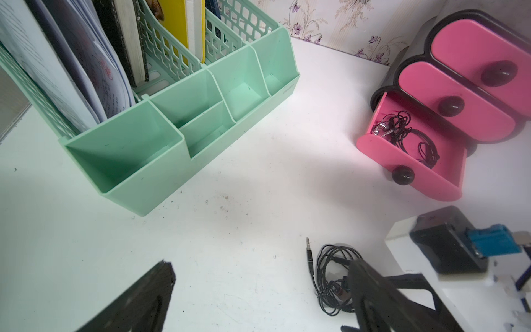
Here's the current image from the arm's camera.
Question: Using the camera on my hand, how far up or down is the dark book located at (x=119, y=16) from where I point?
Answer: up 5.3 inches

Question: Distance the end effector must still advance to draw level with the round black knob located at (x=402, y=173)?
Answer: about 8.0 inches

Question: What's the left-right separation from the fingertips to the dark book located at (x=119, y=16)?
Answer: left 6.8 inches

Question: Give me the in-plane correction for aiming the gripper at the drawer located at (x=452, y=100).
Answer: right 11.6 inches; up 1.6 inches

Question: How far sideways must you move the gripper to be aligned with the round black knob located at (x=402, y=173)?
Answer: right 9.1 inches

Question: Depth reading at the dark book located at (x=119, y=16)?
Answer: about 8.9 inches

Question: How far forward of the tool tip is the drawer located at (x=452, y=100), along the tool axis?
Answer: about 9.2 inches

